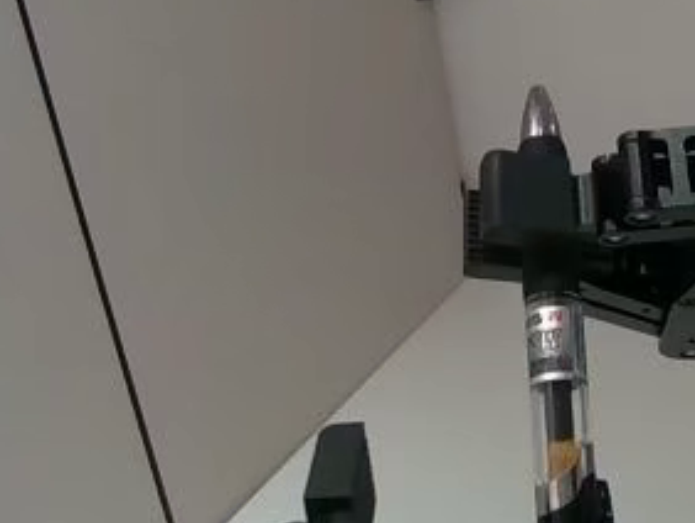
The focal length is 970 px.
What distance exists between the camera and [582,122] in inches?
30.07

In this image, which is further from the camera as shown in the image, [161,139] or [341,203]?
[341,203]

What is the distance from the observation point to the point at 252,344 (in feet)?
2.038

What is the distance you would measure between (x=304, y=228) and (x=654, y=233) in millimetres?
478

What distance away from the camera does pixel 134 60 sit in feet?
1.744

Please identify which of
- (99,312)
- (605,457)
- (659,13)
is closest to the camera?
(99,312)

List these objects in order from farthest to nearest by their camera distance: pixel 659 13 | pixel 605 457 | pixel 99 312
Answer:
pixel 659 13 → pixel 605 457 → pixel 99 312

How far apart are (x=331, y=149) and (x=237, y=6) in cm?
13.0

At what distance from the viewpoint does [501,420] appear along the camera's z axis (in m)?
0.632

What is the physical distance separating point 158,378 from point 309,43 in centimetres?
23.8

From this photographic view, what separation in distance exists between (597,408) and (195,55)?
0.325 metres

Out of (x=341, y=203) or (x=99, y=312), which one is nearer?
(x=99, y=312)

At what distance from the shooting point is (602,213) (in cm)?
19.3

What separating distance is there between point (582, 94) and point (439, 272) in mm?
190

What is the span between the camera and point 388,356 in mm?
755

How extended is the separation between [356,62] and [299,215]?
12.6cm

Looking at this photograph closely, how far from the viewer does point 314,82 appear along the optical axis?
26.00 inches

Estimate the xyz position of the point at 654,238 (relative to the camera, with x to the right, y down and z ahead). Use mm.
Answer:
(63, -4, 196)

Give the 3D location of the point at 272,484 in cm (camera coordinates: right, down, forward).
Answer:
(-4.2, 13.3, 63.0)

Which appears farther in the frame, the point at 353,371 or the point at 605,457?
the point at 353,371

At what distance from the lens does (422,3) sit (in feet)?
2.534

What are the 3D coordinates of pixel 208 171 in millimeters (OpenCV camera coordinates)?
(-79, -53, 583)

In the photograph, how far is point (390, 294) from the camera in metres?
0.757
